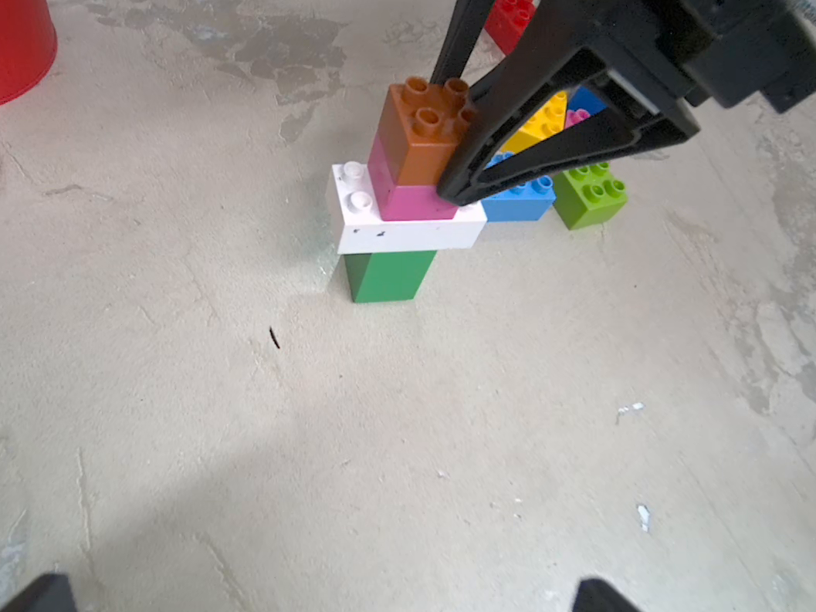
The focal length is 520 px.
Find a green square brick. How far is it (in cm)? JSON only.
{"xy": [386, 276], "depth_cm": 24.5}
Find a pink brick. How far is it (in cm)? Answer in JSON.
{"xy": [407, 202], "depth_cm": 20.7}
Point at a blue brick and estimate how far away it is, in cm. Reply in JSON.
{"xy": [525, 202], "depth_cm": 29.3}
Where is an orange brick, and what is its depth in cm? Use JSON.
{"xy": [427, 116], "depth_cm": 19.0}
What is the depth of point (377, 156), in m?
0.21
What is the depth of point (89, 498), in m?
0.20
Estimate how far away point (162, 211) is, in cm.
26.5
